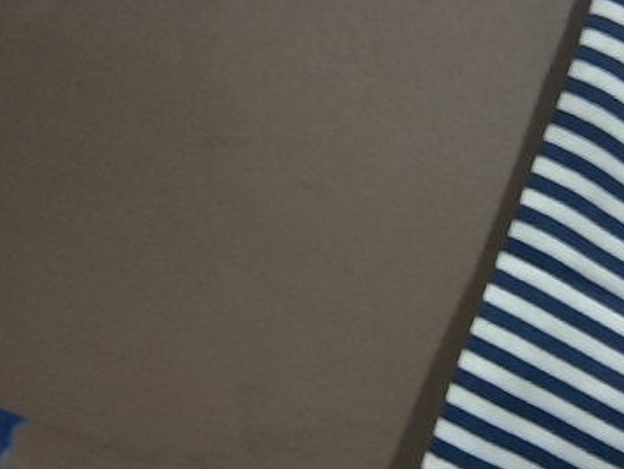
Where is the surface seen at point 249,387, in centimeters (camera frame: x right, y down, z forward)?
(-1.2, 3.0, 16.4)

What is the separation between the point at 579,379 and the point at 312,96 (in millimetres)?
78

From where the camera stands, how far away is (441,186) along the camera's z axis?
162 millimetres

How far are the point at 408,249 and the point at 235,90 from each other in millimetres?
47

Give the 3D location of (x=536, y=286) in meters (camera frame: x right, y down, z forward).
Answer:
(0.045, 0.010, 0.162)

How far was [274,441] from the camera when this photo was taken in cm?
16.4

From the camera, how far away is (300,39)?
0.530 ft

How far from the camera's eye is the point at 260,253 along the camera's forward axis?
6.43 inches

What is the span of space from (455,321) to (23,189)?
0.089 metres

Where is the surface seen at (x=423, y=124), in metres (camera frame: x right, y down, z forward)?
(0.022, -0.022, 0.161)

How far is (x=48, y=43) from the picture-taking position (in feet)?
0.538

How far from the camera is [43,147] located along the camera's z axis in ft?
0.540

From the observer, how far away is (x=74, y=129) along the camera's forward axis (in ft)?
0.539

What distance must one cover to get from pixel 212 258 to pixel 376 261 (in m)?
0.032

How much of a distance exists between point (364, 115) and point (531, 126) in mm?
34

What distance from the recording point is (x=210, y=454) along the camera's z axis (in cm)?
16.4

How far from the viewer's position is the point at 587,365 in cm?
16.2

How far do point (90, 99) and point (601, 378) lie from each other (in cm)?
11.6
